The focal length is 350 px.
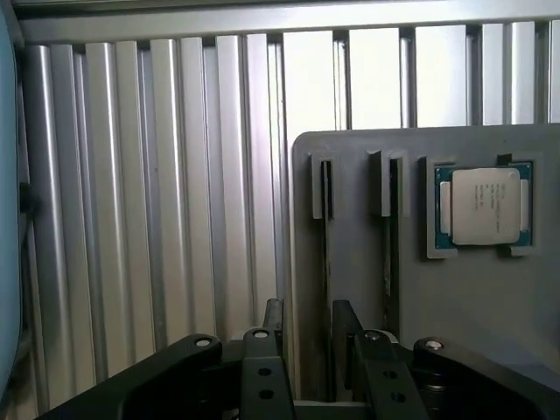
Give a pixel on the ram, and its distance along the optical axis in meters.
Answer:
(325, 263), 0.204 meters

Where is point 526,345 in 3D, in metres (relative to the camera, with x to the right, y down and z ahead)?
(0.150, 0.080, 0.207)

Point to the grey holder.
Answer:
[490, 350]

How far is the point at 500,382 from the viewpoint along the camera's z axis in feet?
0.267

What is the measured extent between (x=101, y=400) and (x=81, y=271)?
0.558 feet

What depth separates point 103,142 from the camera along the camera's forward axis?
21.7 centimetres

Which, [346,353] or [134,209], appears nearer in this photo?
[346,353]

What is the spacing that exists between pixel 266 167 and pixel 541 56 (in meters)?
0.181

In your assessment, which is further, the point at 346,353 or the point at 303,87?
the point at 303,87

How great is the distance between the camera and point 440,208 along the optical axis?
19.2 centimetres

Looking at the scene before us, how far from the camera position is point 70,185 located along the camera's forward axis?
219mm

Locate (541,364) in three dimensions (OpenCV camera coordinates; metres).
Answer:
(0.159, 0.091, 0.207)

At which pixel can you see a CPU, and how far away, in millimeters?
(485,207), 189 millimeters

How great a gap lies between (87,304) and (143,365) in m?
0.160

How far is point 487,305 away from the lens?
20.6 cm

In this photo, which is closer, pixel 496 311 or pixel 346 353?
pixel 346 353

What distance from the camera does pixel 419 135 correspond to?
203 millimetres

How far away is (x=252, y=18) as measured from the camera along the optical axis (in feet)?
0.691

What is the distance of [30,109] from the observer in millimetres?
216

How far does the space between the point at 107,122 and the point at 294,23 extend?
5.20 inches
